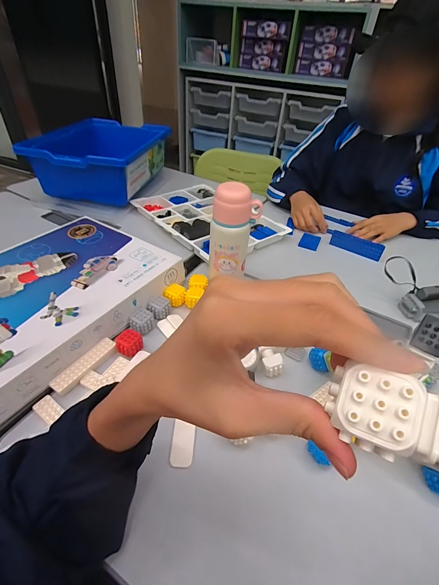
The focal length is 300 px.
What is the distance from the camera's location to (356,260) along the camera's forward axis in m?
0.717

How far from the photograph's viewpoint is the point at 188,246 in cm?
70.1

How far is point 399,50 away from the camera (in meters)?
0.717

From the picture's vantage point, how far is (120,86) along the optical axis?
1756 millimetres

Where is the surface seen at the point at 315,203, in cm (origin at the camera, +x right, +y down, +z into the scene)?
(26.4, -24.4, 81.3)

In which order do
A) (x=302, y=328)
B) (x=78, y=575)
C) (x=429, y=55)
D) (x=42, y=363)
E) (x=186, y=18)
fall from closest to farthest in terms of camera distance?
(x=302, y=328) < (x=78, y=575) < (x=42, y=363) < (x=429, y=55) < (x=186, y=18)

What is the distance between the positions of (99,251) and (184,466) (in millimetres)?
418

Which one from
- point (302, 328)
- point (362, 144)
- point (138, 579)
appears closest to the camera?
point (302, 328)

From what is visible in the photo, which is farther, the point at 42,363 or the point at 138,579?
the point at 42,363

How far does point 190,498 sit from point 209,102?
7.578 ft

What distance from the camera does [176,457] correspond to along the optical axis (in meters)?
0.363

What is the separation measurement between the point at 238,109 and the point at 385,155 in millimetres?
1476

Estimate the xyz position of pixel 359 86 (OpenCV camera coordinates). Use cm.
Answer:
(37.9, -55.9, 80.0)

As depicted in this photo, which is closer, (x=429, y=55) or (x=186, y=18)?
(x=429, y=55)

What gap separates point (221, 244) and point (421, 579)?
0.481 m

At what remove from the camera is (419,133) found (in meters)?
0.834

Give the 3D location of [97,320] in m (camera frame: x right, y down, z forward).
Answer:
(-0.185, 0.042, 0.448)

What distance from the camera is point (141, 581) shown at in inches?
11.23

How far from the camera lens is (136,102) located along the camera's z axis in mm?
1828

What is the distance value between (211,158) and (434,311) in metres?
1.000

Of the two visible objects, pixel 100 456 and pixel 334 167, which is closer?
pixel 100 456

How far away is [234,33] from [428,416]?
91.21 inches

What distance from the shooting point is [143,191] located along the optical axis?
92.4cm
